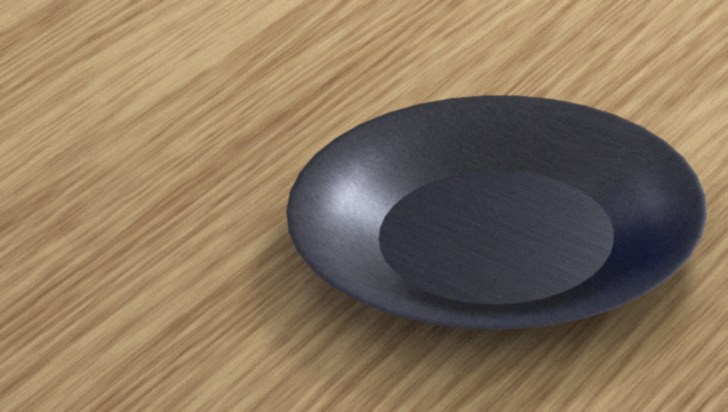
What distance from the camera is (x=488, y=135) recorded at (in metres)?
1.022

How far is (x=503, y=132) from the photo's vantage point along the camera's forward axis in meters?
1.022

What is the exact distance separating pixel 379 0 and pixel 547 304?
278 mm

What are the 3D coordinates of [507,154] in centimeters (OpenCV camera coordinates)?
(6.3, -2.2, 101.6)

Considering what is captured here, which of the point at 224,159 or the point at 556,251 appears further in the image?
the point at 224,159

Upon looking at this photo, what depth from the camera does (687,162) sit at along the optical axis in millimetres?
983

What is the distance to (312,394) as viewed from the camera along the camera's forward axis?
894 mm

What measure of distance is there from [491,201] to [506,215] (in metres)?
0.012

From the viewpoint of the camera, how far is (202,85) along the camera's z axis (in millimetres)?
1091

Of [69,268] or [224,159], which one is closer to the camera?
[69,268]

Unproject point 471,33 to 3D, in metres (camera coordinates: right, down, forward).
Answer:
(0.052, -0.083, 1.122)

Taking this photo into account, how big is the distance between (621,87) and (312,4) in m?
0.170

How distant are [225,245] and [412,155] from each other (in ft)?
0.310

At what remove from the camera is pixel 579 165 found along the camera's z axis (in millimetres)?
1005

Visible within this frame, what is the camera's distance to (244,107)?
3.519 feet

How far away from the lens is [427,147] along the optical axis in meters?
1.017

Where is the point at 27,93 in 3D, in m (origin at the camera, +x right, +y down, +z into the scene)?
(-0.157, -0.052, 1.091)

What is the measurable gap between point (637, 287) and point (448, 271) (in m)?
0.082

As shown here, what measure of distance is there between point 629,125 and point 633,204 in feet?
0.153

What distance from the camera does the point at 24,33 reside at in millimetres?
1139
